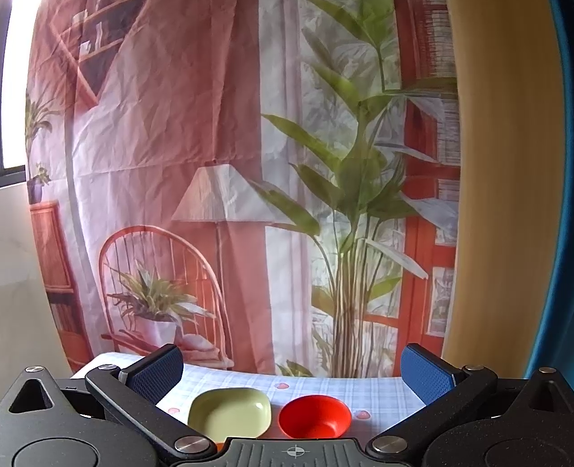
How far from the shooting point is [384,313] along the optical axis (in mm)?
666

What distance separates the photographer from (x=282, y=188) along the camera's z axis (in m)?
0.671

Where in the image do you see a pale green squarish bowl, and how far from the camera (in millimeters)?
[230,413], 554 millimeters

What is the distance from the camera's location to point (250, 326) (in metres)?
0.768

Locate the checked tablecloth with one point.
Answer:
(317, 387)

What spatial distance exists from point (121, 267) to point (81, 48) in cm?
65.2

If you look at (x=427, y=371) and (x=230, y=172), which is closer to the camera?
(x=427, y=371)

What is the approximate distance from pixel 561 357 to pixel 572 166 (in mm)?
376

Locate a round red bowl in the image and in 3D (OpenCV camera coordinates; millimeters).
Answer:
[314,416], at (48, 313, 517)

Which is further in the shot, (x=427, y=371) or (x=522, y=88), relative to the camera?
(x=522, y=88)

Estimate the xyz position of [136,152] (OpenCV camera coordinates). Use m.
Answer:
(-0.362, -0.201, 0.740)

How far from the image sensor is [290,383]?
647 mm

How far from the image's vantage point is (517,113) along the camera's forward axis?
52.5 cm

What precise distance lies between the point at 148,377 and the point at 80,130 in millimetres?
926

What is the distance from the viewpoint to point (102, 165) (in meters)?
0.776

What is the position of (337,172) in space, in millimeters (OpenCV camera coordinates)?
(96, -118, 636)

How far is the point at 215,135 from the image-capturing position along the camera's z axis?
26.77 inches

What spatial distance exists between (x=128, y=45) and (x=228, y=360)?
85.0 centimetres

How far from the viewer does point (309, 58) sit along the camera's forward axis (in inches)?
23.62
